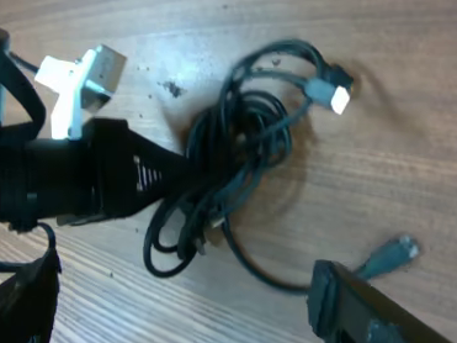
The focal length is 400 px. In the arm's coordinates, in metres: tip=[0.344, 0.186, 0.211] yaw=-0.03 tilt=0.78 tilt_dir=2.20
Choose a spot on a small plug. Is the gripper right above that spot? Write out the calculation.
Small plug: at (329, 90)
Spot straight below the gripper: (352, 226)
Offset right in the image: about -0.008 m
Offset up in the image: about 0.095 m
Image right, in the arm's axes = (cos(yaw), sin(yaw)) = (cos(-0.03), sin(-0.03)) = (1.000, -0.030)
Image up, in the arm's axes = (-sin(yaw), cos(yaw)) = (0.030, 1.000)
Move = offset right * image right + offset up * image up = -0.008 * (1.000, -0.030) + 0.095 * (0.030, 1.000) = (-0.005, 0.095) m
Goal = tip + move = (0.344, 0.186) + (-0.005, 0.095) = (0.339, 0.281) m
Length of the move = sqrt((-0.005)^2 + 0.095^2) = 0.095 m
Lined up (within 0.02 m)? 0.095 >= 0.02, so no
